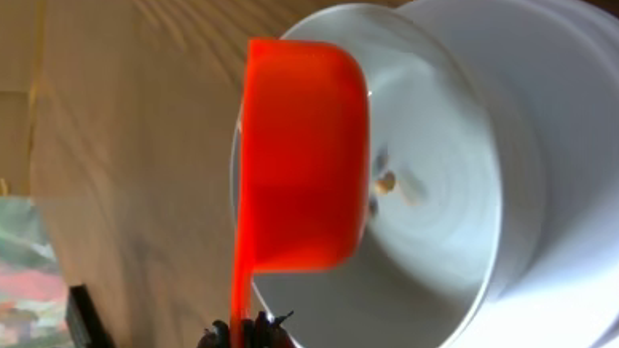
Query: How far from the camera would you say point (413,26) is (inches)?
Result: 5.8in
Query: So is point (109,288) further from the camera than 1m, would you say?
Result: no
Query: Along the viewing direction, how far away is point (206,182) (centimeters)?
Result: 40.1cm
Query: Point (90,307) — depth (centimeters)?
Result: 63.4cm
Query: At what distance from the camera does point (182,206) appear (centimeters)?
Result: 43.4cm
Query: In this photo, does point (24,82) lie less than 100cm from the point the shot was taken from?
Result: yes
